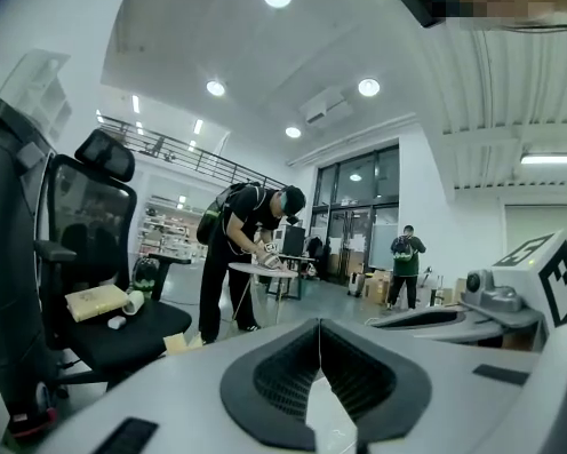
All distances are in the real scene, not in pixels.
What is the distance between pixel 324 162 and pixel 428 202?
12.447 feet

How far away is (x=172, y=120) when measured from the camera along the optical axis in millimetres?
5107

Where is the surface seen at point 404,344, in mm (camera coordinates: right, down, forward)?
(52, 53, 55)

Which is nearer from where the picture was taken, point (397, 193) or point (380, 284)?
point (380, 284)

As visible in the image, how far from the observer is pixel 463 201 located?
2340mm

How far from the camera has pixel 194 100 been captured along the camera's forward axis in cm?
474.2

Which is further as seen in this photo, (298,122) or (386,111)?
(298,122)

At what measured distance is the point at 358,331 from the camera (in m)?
0.078

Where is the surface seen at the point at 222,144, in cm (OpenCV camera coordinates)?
(-220.3, -287.8, 581.3)

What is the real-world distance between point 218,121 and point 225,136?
0.582m

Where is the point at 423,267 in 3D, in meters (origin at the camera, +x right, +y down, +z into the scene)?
(2.829, 0.813, 2.772)

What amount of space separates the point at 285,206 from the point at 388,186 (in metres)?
4.236

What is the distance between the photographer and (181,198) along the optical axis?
202.12 inches

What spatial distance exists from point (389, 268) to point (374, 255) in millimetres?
547

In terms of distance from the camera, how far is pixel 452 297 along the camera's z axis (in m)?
2.119

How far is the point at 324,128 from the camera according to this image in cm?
541.8

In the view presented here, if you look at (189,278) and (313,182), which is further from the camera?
(313,182)

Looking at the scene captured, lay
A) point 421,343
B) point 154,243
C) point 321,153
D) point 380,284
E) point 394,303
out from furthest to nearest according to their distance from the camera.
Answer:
point 321,153
point 154,243
point 380,284
point 394,303
point 421,343

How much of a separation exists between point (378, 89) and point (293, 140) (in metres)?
3.518

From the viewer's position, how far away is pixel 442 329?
7.5cm

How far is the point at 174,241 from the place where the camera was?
4662 millimetres

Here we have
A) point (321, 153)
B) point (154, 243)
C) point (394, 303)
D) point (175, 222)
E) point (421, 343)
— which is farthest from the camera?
point (321, 153)

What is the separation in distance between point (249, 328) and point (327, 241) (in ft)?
14.375
